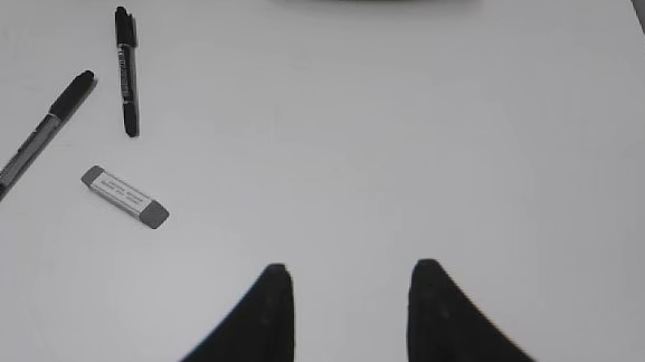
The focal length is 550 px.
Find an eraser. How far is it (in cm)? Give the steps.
Pixel: (124, 198)
Edges: (86, 172), (163, 221)
Apparent span = sqrt((163 - 86)^2 + (221 - 172)^2) = 91 px
Real span ≈ 6.3 cm
Depth = focal length * real span / apparent span = 550 * 6.3 / 91 = 38.1 cm
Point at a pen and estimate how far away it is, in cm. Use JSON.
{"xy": [127, 69], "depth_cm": 42.2}
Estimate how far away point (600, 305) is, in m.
0.34
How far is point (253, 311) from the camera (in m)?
0.10
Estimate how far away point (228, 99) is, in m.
0.42
